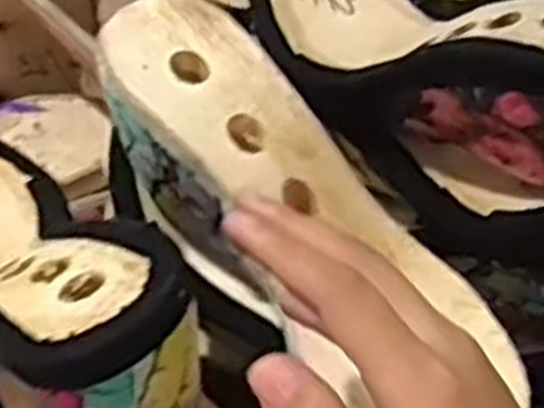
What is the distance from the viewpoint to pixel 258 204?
33.9 cm

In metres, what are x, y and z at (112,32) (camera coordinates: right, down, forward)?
(-0.063, -0.069, 0.433)

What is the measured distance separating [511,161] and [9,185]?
0.737 ft

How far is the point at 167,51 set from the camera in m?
0.439

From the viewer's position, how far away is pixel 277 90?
1.458 feet

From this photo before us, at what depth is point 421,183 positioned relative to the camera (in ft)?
1.665

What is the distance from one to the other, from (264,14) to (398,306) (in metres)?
0.261

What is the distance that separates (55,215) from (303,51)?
0.489 feet

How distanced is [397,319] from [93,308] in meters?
0.095

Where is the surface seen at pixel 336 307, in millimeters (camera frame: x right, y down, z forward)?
(19, 30, 302)

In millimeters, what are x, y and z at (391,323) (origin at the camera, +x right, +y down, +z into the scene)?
(35, 35, 304)

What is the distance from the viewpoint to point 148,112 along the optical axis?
1.378ft

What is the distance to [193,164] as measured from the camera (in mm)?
423

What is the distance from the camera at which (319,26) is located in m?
0.541

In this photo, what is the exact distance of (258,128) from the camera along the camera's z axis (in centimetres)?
43.8

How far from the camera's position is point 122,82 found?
42.3 centimetres

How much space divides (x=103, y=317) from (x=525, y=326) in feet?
0.910
